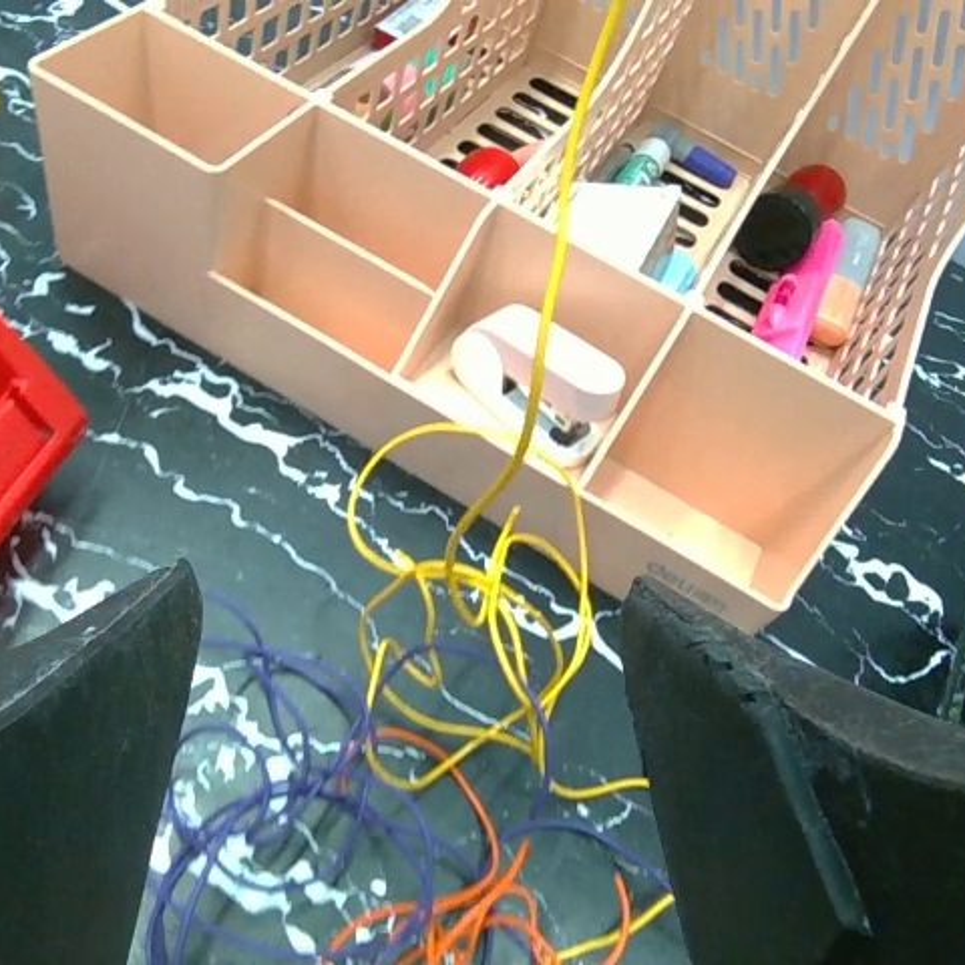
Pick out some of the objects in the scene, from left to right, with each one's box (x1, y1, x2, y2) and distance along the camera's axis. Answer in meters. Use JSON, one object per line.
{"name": "purple string", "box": [145, 591, 631, 965], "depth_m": 0.266}
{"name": "yellow string", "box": [346, 0, 623, 792], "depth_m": 0.325}
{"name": "white tape dispenser", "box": [450, 304, 625, 468], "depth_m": 0.305}
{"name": "red round cap", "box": [456, 147, 521, 187], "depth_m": 0.419}
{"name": "white small box", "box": [571, 181, 682, 275], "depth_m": 0.385}
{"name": "black round container", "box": [734, 185, 822, 271], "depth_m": 0.453}
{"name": "pink plastic object", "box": [752, 219, 844, 360], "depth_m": 0.421}
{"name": "red round cap", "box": [788, 165, 846, 217], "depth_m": 0.478}

